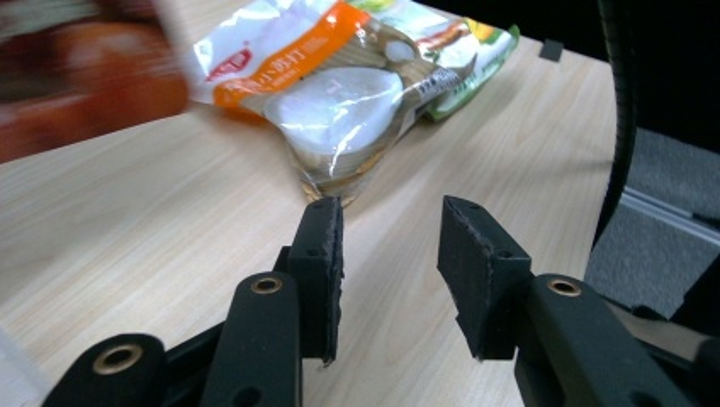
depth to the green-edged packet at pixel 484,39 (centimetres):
29
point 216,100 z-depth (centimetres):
26
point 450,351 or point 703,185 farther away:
point 703,185
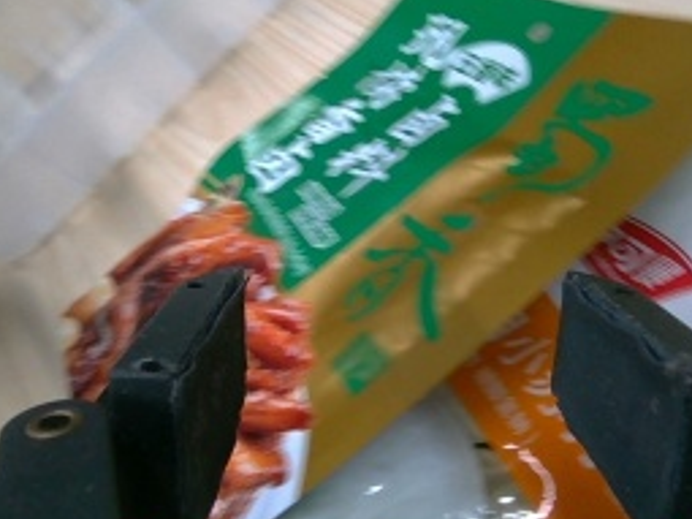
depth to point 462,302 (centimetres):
15
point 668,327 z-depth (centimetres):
8
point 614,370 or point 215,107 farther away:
point 215,107
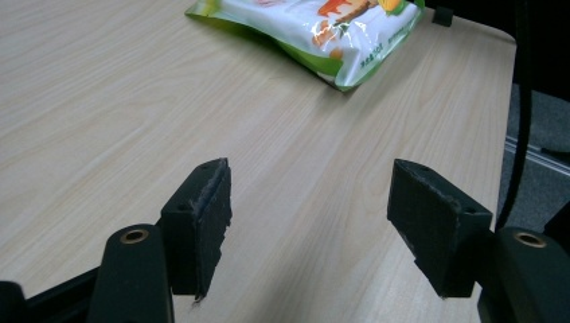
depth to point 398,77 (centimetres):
26
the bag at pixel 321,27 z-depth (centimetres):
23
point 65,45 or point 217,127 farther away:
point 65,45
